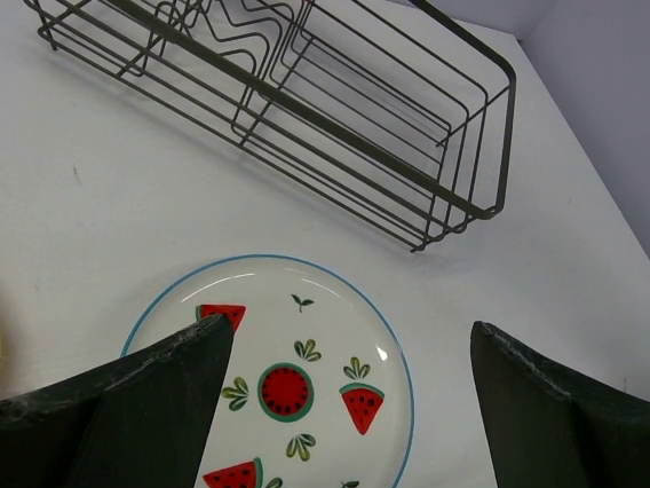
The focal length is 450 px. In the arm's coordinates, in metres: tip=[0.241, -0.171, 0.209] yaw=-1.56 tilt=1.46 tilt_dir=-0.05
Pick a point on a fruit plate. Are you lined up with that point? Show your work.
Fruit plate: at (303, 463)
Where the gripper would land if it went straight down: (221, 440)
Offset right in the picture ≈ 0.059 m
Offset up in the picture ≈ -0.008 m
Picture right, in the arm's axes = (cos(yaw), sin(yaw)) = (cos(-1.56), sin(-1.56)) = (0.011, -1.000)
Picture up, in the arm's axes = (-sin(yaw), cos(yaw)) = (1.000, 0.011)
Move = offset right × picture right + offset up × picture up = 0.059 × (0.011, -1.000) + (-0.008) × (1.000, 0.011) = (-0.007, -0.059) m
Goal = tip + move = (0.241, -0.171) + (-0.007, -0.059) = (0.234, -0.230) m
Distance to move = √((-0.007)² + (-0.059)²) = 0.059 m
Lined up (within 0.02 m)? 0.059 ≥ 0.02, so no
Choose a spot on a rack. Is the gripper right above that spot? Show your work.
Rack: at (359, 105)
Where the gripper would land if it went straight down: (221, 440)
Offset right in the picture ≈ 0.091 m
Offset up in the picture ≈ 0.385 m
Picture right, in the arm's axes = (cos(yaw), sin(yaw)) = (cos(-1.56), sin(-1.56)) = (0.011, -1.000)
Picture up, in the arm's axes = (-sin(yaw), cos(yaw)) = (1.000, 0.011)
Move = offset right × picture right + offset up × picture up = 0.091 × (0.011, -1.000) + 0.385 × (1.000, 0.011) = (0.386, -0.087) m
Goal = tip + move = (0.241, -0.171) + (0.386, -0.087) = (0.627, -0.258) m
Distance to move = √(0.386² + (-0.087)²) = 0.396 m
Lined up (within 0.02 m)? 0.396 ≥ 0.02, so no
